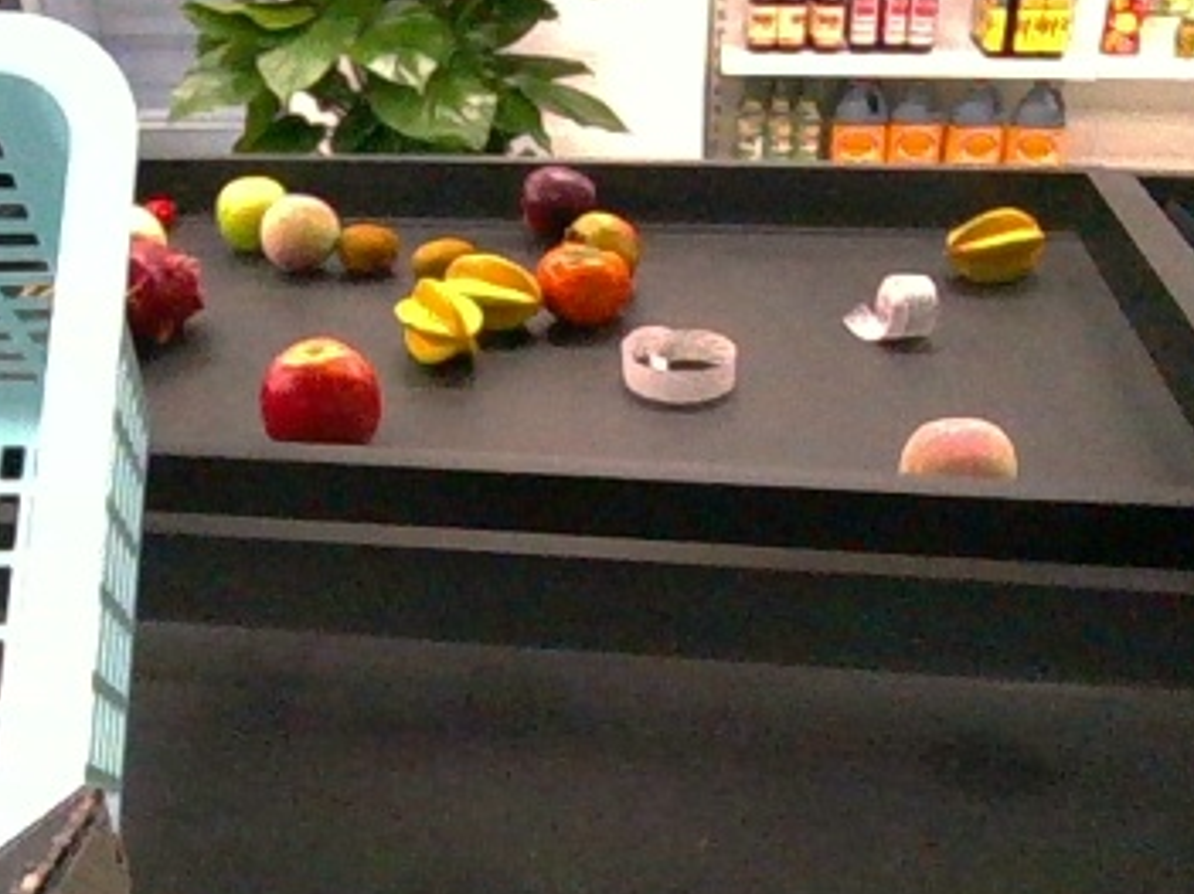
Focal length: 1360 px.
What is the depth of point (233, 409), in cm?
114.0
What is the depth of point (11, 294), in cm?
41.5
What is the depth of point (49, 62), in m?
0.324
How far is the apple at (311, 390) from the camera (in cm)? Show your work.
True size ≈ 9.2 cm
Edge pixels: (260, 390), (379, 390)
Apparent size = 379 - 260 = 119 px
Distance from the camera = focal length × true size / apparent size = 1360 × 9.2 / 119 = 105.1 cm
